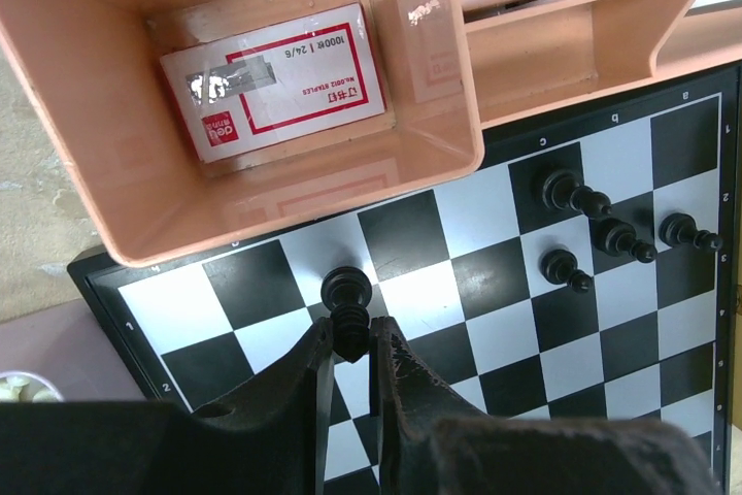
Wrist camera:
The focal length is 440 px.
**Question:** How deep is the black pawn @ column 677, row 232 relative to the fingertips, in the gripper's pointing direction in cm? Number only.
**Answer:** 5.4

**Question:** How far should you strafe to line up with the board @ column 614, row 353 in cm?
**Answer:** right by 12.4

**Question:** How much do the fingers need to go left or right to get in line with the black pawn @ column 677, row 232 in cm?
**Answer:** right by 13.7

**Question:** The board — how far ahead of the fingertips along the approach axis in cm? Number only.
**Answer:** 2.9

